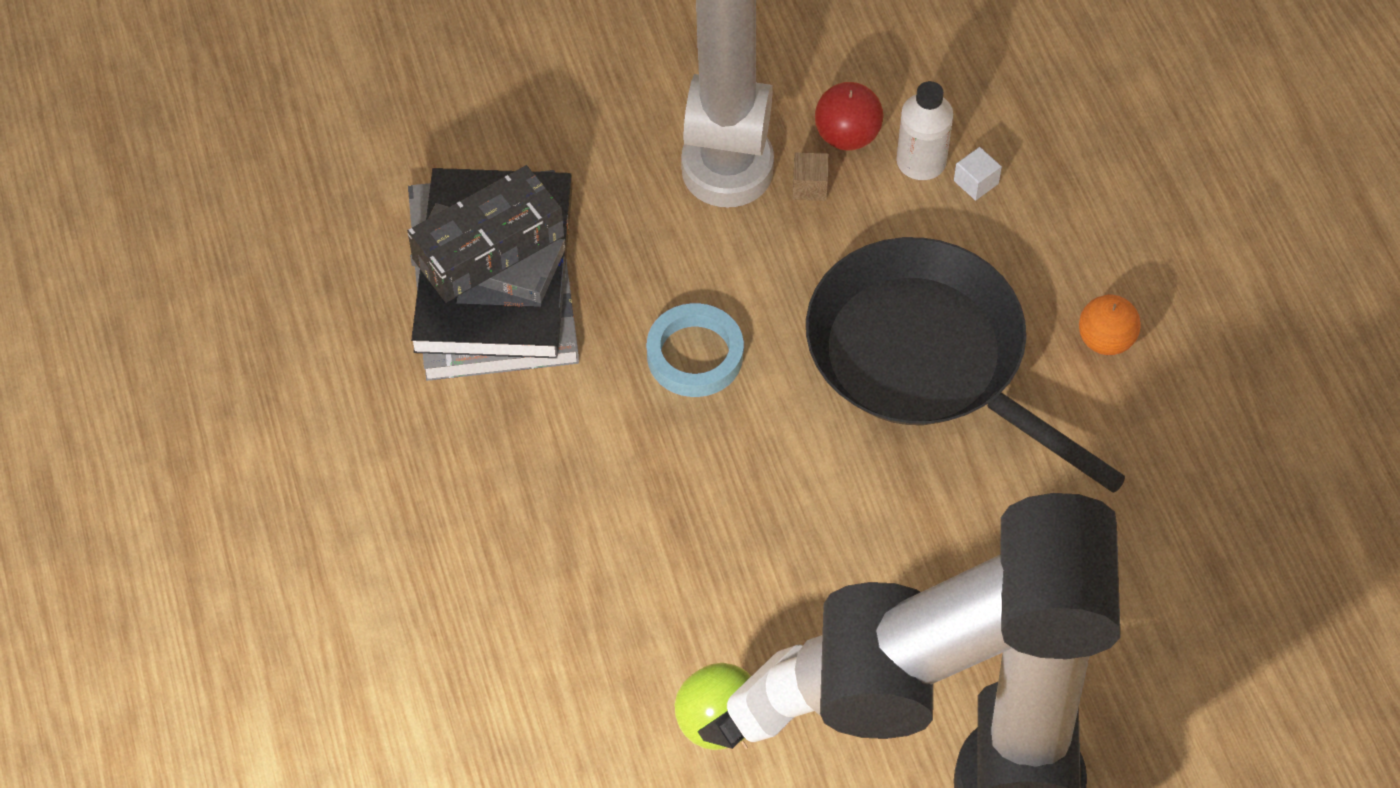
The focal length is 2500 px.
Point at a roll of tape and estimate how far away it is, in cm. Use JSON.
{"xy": [695, 319], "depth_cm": 275.3}
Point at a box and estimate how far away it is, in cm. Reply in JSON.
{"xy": [486, 233], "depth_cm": 267.4}
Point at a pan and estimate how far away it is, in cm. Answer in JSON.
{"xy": [928, 340], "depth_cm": 275.2}
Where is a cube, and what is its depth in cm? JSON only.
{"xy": [977, 173], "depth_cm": 282.8}
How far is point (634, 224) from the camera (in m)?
2.84
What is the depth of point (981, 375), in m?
2.73
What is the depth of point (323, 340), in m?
2.76
